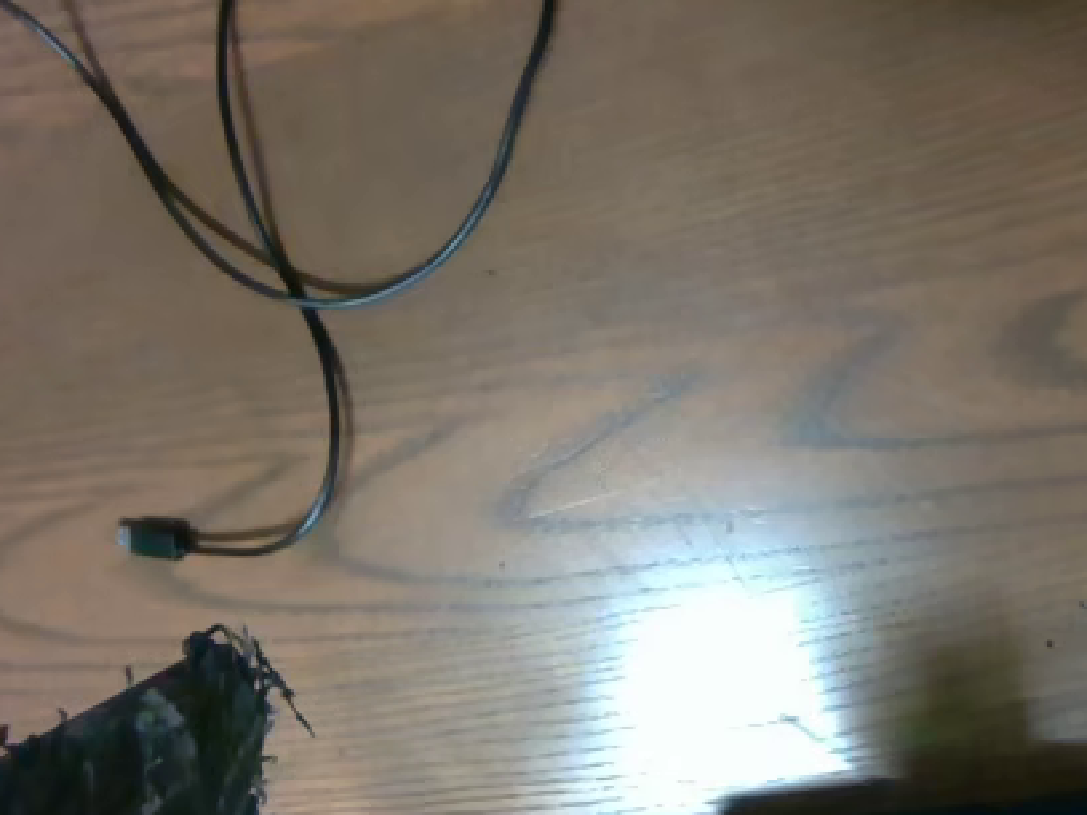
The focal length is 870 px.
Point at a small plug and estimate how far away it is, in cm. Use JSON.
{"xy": [156, 538], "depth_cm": 42.0}
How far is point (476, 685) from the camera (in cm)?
40.6
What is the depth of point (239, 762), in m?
0.090
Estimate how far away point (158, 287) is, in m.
0.415
